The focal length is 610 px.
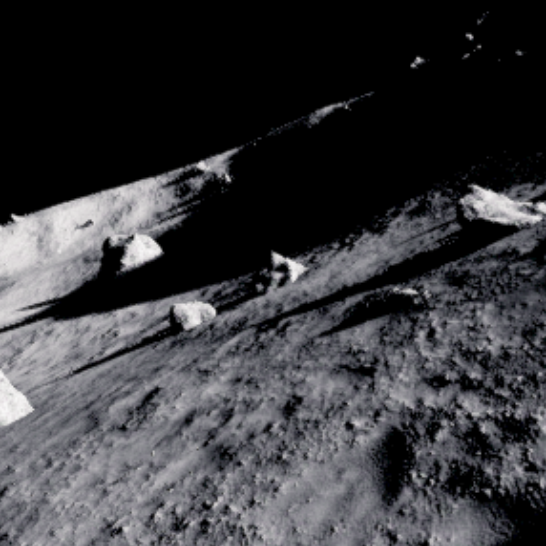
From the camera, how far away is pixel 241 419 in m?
8.55

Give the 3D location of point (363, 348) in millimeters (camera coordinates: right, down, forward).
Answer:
(1326, 1088, 9219)

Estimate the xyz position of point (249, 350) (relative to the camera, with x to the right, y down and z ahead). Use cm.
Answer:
(-48, 147, 1202)

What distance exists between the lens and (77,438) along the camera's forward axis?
10454 millimetres

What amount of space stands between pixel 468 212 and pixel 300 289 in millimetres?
5689

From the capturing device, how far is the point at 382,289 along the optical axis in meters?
12.4

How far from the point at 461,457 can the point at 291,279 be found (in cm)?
1419

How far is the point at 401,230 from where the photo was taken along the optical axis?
67.1 ft

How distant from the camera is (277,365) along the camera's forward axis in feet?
33.6

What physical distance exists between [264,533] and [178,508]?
4.75 feet

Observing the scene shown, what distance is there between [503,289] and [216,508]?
5.23 meters

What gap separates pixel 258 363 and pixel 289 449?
3895 mm

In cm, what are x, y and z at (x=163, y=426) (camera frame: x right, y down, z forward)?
(-168, 230, 946)

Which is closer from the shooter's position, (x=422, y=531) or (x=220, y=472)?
(x=422, y=531)

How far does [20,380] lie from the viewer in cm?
2415

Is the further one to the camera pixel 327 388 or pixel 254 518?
pixel 327 388

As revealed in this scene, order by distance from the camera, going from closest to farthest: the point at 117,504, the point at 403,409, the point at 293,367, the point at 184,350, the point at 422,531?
the point at 422,531
the point at 403,409
the point at 117,504
the point at 293,367
the point at 184,350

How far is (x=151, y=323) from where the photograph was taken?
27.5 m

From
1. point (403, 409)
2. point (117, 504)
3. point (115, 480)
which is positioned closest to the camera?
point (403, 409)

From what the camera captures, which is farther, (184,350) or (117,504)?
(184,350)

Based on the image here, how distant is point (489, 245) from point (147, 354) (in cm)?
921

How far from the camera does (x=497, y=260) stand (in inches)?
421

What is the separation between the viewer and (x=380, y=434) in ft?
21.3
